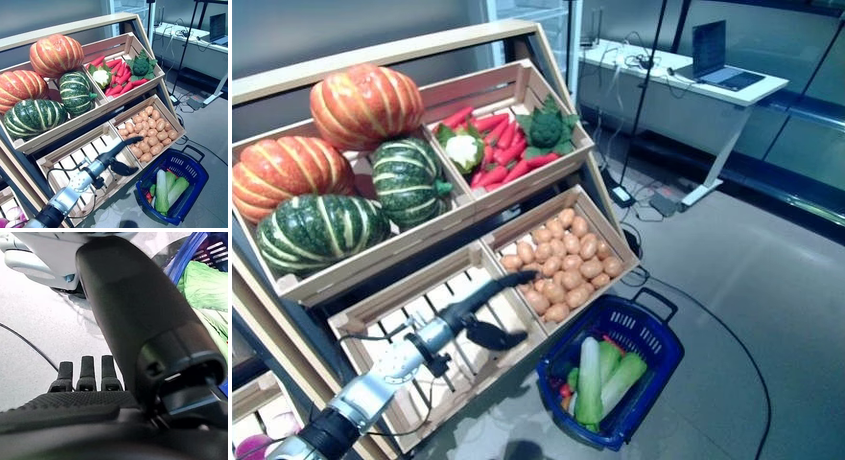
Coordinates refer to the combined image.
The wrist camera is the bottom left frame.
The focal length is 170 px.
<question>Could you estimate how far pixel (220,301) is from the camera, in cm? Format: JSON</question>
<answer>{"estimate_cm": 36.1}</answer>
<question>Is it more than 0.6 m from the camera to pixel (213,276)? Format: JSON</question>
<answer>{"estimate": false}</answer>
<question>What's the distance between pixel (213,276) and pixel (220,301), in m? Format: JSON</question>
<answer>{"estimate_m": 0.055}</answer>
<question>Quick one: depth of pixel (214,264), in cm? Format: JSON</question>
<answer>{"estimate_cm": 47.9}</answer>
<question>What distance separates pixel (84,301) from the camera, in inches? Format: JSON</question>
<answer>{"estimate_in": 22.7}</answer>
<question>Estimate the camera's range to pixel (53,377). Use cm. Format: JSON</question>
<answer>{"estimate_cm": 62.7}</answer>
